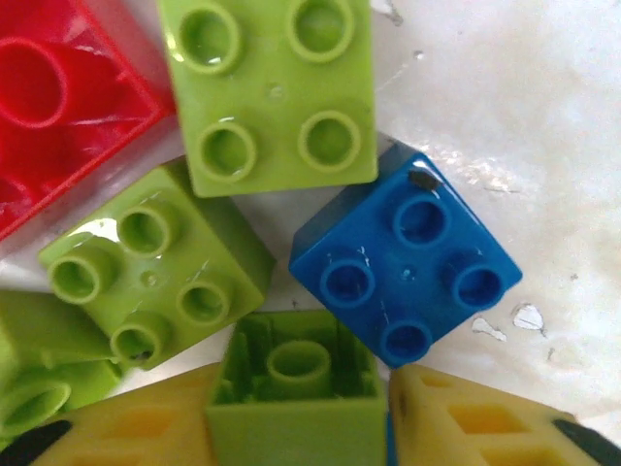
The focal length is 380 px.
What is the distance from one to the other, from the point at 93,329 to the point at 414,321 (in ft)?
0.258

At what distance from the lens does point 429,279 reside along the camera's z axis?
70mm

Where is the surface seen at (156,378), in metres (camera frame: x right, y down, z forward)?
(-0.042, 0.038, 0.103)

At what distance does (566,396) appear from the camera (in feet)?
0.336

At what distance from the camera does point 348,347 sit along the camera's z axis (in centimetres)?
8.8

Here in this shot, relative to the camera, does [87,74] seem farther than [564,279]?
No

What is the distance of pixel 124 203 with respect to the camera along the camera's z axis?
69mm

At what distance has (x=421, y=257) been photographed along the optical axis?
0.226 feet

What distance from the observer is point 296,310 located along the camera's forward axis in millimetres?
94

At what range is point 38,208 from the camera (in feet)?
0.238

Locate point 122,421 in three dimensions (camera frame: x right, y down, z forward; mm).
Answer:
(-33, 33, 67)

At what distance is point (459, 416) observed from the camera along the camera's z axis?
0.231ft

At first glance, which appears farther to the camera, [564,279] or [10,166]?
[564,279]

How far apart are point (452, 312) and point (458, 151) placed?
0.034m

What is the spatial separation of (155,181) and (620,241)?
101 mm

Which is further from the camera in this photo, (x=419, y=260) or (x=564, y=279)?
(x=564, y=279)

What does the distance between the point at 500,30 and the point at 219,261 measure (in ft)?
0.229

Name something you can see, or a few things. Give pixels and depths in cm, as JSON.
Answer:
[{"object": "lime brick", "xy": [295, 364], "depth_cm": 8.4}]
